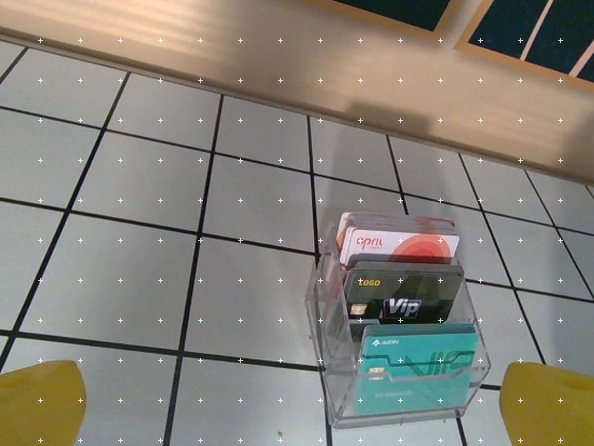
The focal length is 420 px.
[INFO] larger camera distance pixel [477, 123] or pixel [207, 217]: pixel [477, 123]
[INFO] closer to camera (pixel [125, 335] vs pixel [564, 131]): pixel [125, 335]
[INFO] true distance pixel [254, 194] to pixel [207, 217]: 53 millimeters
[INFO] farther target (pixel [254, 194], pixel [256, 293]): pixel [254, 194]
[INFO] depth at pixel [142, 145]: 379 millimeters
